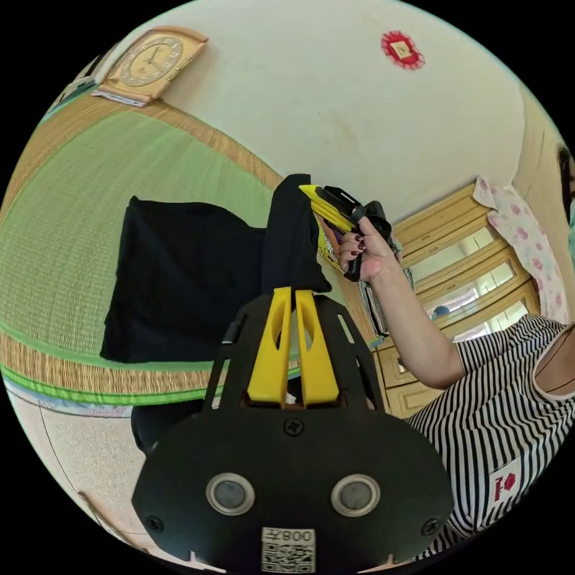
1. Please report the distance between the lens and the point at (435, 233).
1354 millimeters.
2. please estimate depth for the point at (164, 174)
349 millimeters.
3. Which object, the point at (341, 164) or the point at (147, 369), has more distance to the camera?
The point at (341, 164).
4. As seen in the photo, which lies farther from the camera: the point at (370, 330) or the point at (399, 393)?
The point at (399, 393).
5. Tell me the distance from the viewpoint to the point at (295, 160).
944 millimeters.
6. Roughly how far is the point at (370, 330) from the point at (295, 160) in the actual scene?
1249 millimeters.
